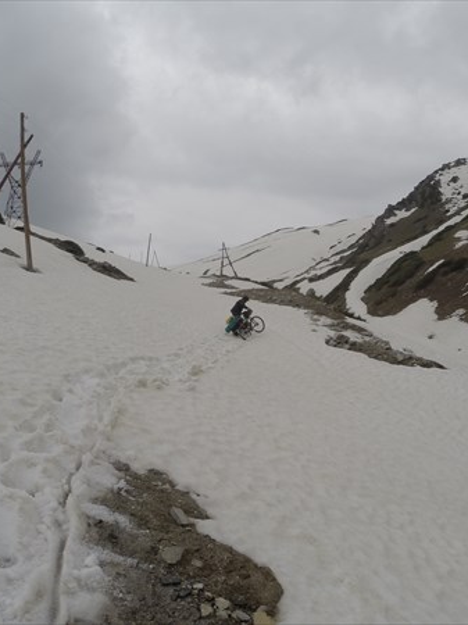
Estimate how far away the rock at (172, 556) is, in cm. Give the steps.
Endpoints: (159, 552), (184, 552)
Actual span ≈ 35.7 cm
Span in the image = 184 − 159 = 25 px
Focal length ≈ 470 px
Depth = focal length × actual span / span in the image = 470 × 35.7 / 25 = 671.2 cm
